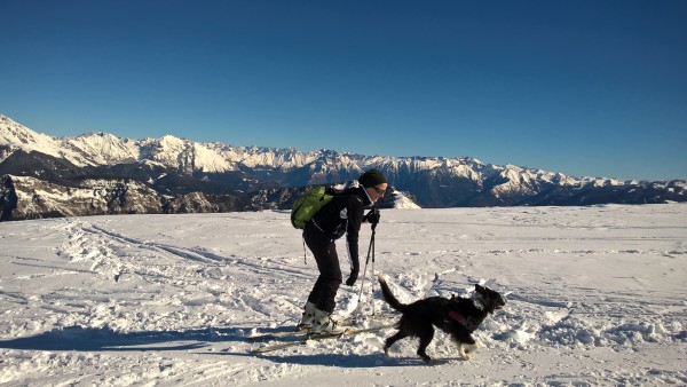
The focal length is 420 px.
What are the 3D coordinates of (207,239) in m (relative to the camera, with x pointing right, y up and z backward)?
(-6.32, -2.16, -19.34)

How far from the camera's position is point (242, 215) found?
102 feet

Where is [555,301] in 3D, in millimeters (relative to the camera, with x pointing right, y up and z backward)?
(4593, -2340, -8977)

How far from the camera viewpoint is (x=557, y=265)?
42.3ft

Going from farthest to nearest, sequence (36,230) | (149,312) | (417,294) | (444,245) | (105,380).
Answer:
(36,230) > (444,245) > (417,294) > (149,312) > (105,380)

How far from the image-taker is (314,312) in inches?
262

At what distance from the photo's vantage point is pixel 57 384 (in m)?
5.13

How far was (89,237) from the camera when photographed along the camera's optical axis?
803 inches

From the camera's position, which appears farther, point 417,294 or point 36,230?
point 36,230

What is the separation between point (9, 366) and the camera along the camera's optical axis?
554 cm

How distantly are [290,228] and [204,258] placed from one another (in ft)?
26.5

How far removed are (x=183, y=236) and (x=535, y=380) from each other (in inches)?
722

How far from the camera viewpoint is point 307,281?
444 inches

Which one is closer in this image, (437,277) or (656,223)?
(437,277)

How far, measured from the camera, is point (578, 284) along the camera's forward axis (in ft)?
34.1

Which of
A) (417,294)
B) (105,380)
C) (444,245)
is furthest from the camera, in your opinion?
(444,245)

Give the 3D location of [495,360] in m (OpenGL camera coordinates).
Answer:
(2.18, -2.39, -5.96)

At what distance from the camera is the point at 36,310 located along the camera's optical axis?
28.1 feet

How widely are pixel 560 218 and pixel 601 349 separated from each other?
22.4m

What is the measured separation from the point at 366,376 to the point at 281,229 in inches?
686

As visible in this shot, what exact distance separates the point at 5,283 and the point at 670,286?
56.1 feet

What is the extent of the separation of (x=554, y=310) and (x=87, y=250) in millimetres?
16775

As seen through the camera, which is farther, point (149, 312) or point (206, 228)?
point (206, 228)
